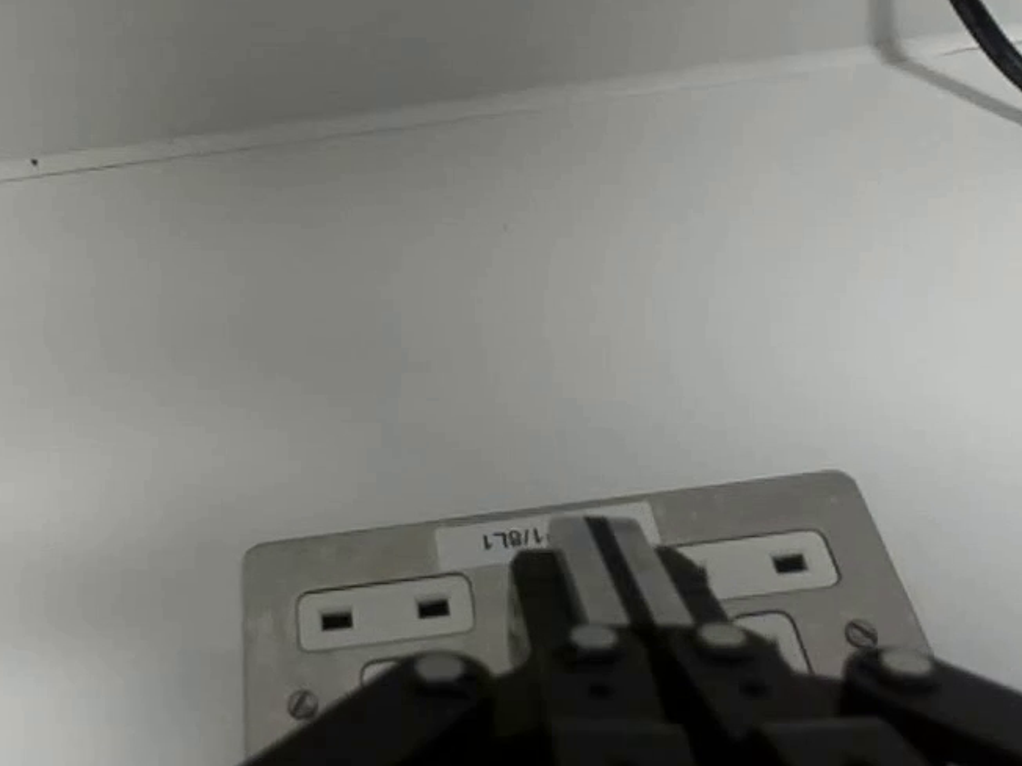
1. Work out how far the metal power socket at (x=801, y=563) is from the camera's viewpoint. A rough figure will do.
24 cm
